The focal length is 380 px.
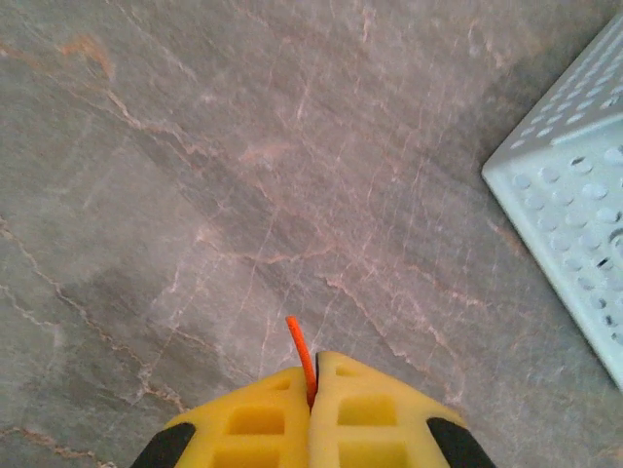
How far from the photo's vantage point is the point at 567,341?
0.245 m

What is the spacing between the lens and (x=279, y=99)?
0.177 m

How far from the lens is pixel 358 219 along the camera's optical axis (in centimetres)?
18.6

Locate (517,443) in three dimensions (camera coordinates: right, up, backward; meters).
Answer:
(0.118, -0.116, -0.212)

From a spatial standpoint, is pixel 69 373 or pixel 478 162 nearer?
pixel 69 373

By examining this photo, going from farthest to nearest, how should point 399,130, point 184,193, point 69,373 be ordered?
point 399,130 → point 184,193 → point 69,373

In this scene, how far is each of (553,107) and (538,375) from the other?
6.30 inches

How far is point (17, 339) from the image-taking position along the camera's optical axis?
0.397 ft

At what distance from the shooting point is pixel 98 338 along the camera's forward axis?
0.430 ft

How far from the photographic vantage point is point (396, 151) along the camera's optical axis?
0.670 feet

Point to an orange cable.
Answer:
(299,341)

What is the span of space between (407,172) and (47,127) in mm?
162

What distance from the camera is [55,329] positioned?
126mm

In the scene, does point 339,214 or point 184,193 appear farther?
point 339,214

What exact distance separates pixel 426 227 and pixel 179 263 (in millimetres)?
128

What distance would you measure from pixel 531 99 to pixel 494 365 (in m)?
0.185

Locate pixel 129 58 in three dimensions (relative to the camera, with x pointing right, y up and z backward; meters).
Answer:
(-0.070, 0.070, -0.149)

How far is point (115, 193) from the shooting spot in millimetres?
140
